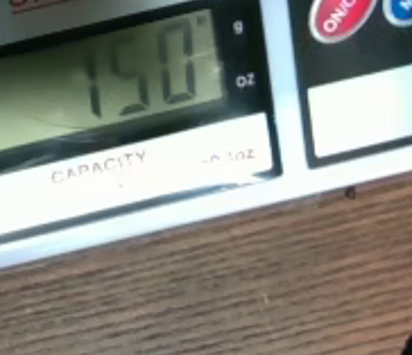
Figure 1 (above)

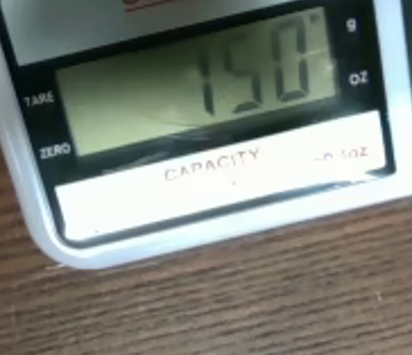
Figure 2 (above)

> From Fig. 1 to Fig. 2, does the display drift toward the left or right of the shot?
Right.
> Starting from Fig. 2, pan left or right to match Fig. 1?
Right.
